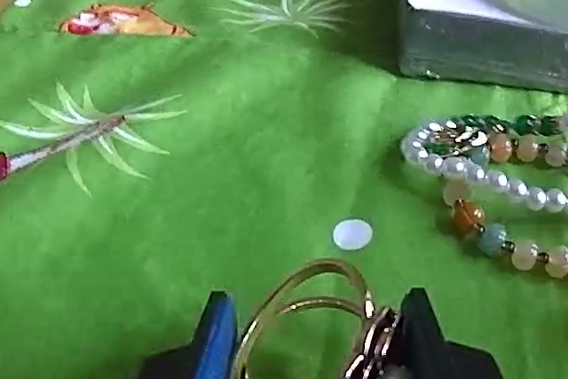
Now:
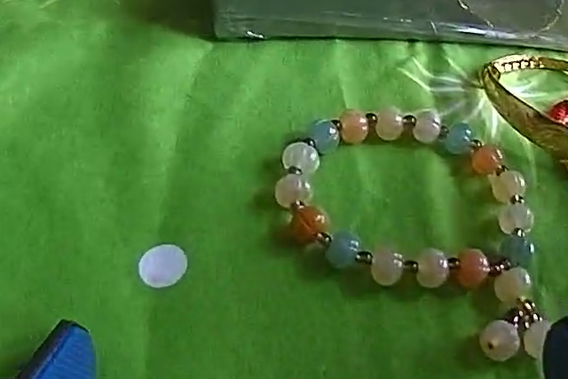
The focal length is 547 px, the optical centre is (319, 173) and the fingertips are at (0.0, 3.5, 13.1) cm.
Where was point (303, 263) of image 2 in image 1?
[460, 246]
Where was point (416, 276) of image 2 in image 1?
[546, 266]
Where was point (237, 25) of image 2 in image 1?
[418, 65]
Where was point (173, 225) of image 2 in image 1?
[362, 206]
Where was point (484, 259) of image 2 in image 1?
out of view
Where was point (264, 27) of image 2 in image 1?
[440, 69]
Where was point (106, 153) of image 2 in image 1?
[309, 150]
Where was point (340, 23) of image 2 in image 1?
[501, 72]
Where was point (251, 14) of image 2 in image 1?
[432, 57]
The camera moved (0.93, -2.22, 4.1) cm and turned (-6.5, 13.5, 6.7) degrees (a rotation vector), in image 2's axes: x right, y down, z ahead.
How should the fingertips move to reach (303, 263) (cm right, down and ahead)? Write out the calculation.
Same point in image 1: (460, 246)
Lens distortion: small
With the camera's turn undone = (460, 246) rotated by (6.5, -13.5, -6.7) degrees = (331, 173)
Shift in y = 173 − 263 = -90 px
Pixels from centre = 173 − 173 = 0 px
Depth = (focal length × move down − pixels from centre × move ahead) ÷ shift = (547 × (-2.22) − 0 × 4.1) ÷ (-90) = (-1214.34 − 0) ÷ (-90) = -1214.34 ÷ (-90) = 13.5 cm
Right of the camera = (x − centre x) × depth ÷ focal length = (303 − 319) × 13.5 ÷ 547 = -0.4 cm
Down from the camera = (y − centre y) × depth ÷ focal length = (263 − 173) × 13.5 ÷ 547 = 2.2 cm
From the fingertips = (right, down, depth) − fingertips = (-0.4, 2.2, 13.5) − (0.0, 3.5, 13.1) = (-0.4, -1.3, 0.4) cm
Between the fingers? maybe
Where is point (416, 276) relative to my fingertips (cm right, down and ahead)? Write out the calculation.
Same point in image 1: (546, 266)
Lens distortion: large, but it has little effect on this depth
With the camera's turn undone = (546, 266) rotated by (6.5, -13.5, -6.7) degrees = (410, 181)
Shift in y = 181 − 276 = -95 px
Pixels from centre = 181 − 173 = 8 px
Depth = (focal length × move down − pixels from centre × move ahead) ÷ shift = (547 × (-2.22) − 8 × 4.1) ÷ (-95) = (-1214.34 − 32.8) ÷ (-95) = -1247.14 ÷ (-95) = 13.1 cm
Right of the camera = (x − centre x) × depth ÷ focal length = (416 − 319) × 13.1 ÷ 547 = 2.3 cm
Down from the camera = (y − centre y) × depth ÷ focal length = (276 − 173) × 13.1 ÷ 547 = 2.5 cm
From the fingertips = (right, down, depth) − fingertips = (2.3, 2.5, 13.1) − (0.0, 3.5, 13.1) = (2.3, -1.0, 0.0) cm
Between the fingers? maybe
